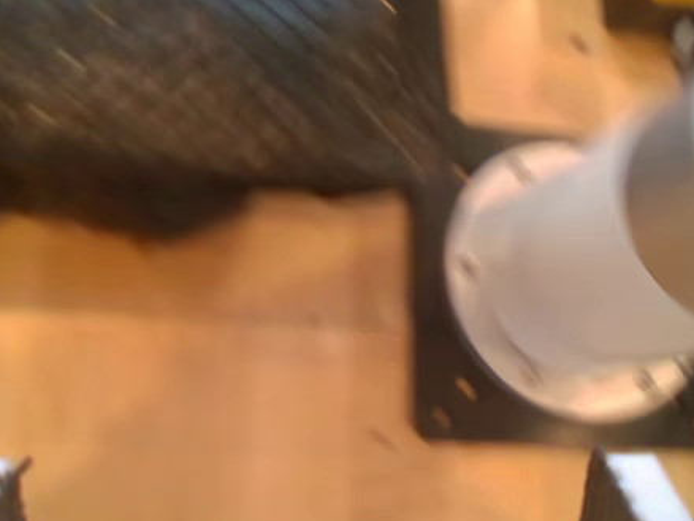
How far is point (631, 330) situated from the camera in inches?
12.27

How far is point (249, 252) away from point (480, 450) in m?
0.126

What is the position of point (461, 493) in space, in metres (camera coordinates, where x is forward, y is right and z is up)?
(0.400, 0.047, -0.094)

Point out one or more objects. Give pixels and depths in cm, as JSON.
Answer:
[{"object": "wooden table", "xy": [140, 358], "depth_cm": 37.3}]

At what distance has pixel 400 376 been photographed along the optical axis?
40.3 centimetres

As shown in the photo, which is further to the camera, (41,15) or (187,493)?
(187,493)

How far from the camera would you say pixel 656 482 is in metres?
0.120

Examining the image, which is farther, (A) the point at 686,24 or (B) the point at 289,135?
(A) the point at 686,24

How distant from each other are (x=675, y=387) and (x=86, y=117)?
0.692ft

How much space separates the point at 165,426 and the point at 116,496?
0.099ft

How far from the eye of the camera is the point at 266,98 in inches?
12.23

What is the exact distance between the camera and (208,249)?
0.391 meters

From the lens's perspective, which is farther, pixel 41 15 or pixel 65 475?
pixel 65 475

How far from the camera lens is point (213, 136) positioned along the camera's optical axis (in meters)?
0.304

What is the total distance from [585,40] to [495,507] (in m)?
0.227

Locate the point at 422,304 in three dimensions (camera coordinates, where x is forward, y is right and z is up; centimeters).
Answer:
(40.8, 3.2, -1.9)

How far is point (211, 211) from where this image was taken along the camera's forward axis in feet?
1.291

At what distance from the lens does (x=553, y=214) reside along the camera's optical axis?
34.2 cm
